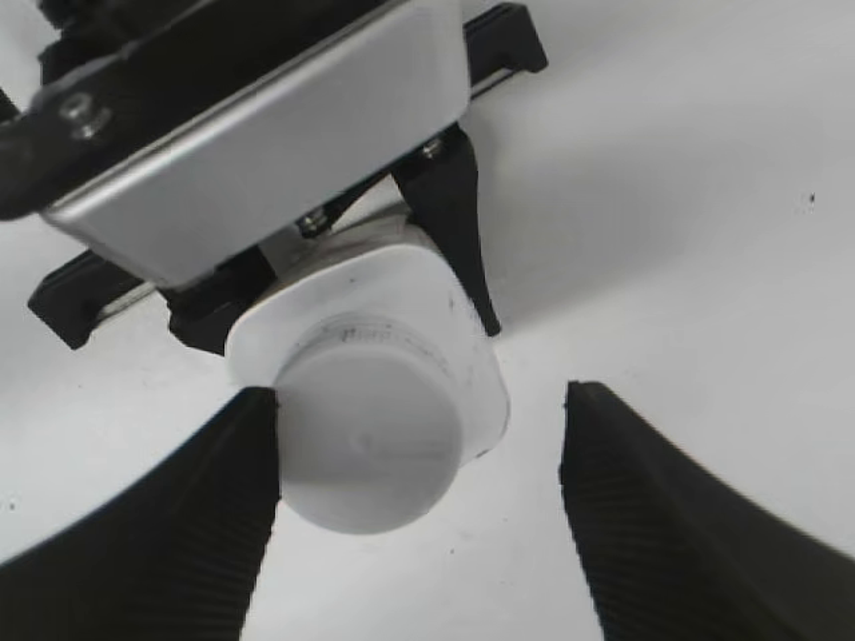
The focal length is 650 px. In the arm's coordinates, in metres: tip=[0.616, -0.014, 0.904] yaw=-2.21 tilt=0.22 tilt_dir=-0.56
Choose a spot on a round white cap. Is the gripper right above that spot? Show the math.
Round white cap: pixel (368, 434)
Where the gripper would land: (424, 431)
Error right in the picture: about -0.011 m
Error up in the picture: about -0.001 m
Picture right, in the arm's axes = (cos(yaw), sin(yaw)) = (cos(-2.21), sin(-2.21)) = (-0.597, -0.803)
Picture up, in the arm's axes = (-sin(yaw), cos(yaw)) = (0.803, -0.597)
Move = error right * picture right + error up * picture up = -0.011 * (-0.597, -0.803) + (-0.001) * (0.803, -0.597) = (0.006, 0.009) m
New position = tip + move = (0.616, -0.014) + (0.006, 0.009) = (0.622, -0.005) m
Distance to move = sqrt(0.006^2 + 0.009^2) = 0.011 m
Lined up (within 0.02 m)? 0.011 < 0.02, so yes
